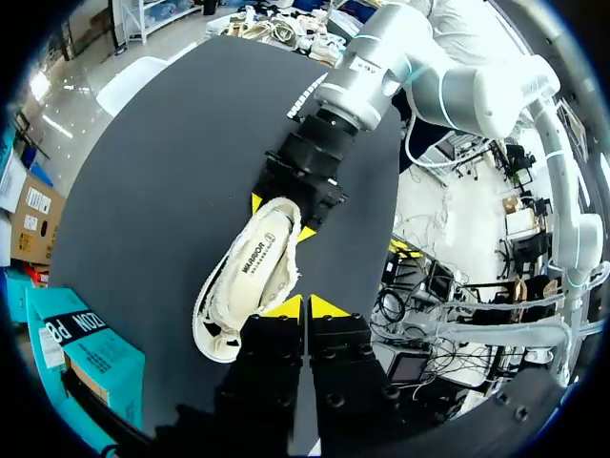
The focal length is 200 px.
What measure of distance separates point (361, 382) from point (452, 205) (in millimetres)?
2252

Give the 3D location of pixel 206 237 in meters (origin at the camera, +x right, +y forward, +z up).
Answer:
(-0.157, 0.287, -0.019)

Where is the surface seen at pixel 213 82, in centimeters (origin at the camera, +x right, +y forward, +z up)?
(-22.1, 34.8, 33.4)

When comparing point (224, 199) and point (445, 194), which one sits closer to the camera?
point (224, 199)

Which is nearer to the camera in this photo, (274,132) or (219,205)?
(219,205)

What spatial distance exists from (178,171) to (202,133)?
3.50 inches

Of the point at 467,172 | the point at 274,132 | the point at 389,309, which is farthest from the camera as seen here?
the point at 467,172

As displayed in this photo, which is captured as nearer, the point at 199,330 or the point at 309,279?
the point at 199,330

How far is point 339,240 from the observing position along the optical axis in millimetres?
353

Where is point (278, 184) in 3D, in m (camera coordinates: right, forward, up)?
(-0.041, 0.289, 0.059)

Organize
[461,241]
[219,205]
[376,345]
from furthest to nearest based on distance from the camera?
[461,241] → [376,345] → [219,205]

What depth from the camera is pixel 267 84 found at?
389 mm

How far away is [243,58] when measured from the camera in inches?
15.40

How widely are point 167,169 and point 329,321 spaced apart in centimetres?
35.5

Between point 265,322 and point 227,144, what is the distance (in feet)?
1.098

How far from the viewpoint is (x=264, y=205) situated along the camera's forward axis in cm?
28.9

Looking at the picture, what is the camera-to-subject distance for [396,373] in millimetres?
769

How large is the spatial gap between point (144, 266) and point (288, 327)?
0.989ft

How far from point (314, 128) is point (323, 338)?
222mm

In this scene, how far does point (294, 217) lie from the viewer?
0.960 ft

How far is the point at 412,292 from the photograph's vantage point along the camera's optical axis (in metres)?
0.962

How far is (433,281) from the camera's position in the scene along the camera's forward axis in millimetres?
926

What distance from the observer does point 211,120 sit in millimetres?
328
